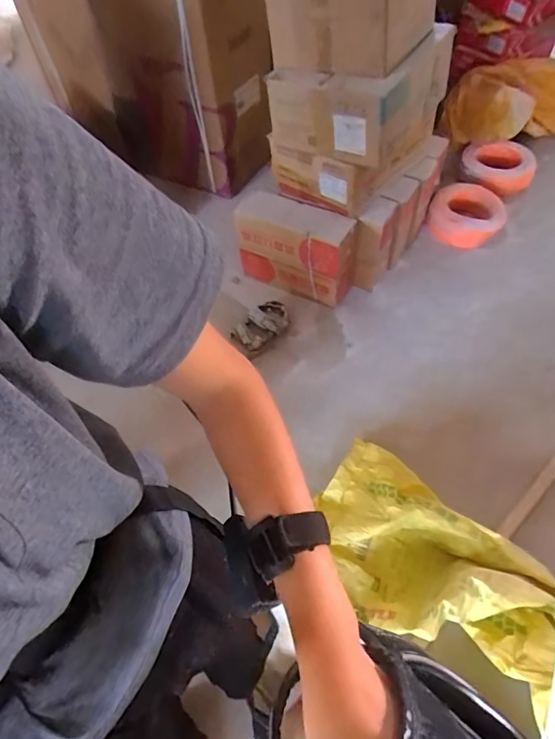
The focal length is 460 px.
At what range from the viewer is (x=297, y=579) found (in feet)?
1.001

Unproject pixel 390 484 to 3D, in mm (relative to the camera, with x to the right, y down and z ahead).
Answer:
(313, 319, 1274)

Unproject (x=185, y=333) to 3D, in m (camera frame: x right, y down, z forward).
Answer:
(-0.054, -0.021, 0.270)

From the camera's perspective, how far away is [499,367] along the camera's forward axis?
5.241 ft

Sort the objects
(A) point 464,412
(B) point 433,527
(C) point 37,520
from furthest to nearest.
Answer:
(A) point 464,412 → (B) point 433,527 → (C) point 37,520

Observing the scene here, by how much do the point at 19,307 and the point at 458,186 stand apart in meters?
1.975

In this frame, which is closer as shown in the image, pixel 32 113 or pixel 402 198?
pixel 32 113

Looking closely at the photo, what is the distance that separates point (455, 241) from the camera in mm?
1893

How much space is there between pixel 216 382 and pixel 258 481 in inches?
3.08

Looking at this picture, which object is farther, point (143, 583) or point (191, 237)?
point (143, 583)

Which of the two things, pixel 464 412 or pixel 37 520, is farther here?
pixel 464 412

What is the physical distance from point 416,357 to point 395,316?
22.6 cm

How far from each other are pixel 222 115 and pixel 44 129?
1798 millimetres

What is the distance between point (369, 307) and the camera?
1889 millimetres

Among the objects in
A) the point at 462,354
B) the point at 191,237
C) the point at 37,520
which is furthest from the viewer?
the point at 462,354

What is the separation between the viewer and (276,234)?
1.654 m

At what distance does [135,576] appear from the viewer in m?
0.356

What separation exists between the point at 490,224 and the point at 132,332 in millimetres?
1902

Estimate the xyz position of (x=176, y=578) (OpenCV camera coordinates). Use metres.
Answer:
(-0.085, 0.175, 0.386)

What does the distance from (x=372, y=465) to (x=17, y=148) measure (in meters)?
1.288

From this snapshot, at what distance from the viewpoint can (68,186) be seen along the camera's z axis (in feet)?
0.651

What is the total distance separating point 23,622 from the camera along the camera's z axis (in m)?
0.243

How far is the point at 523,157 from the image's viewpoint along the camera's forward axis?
72.44 inches
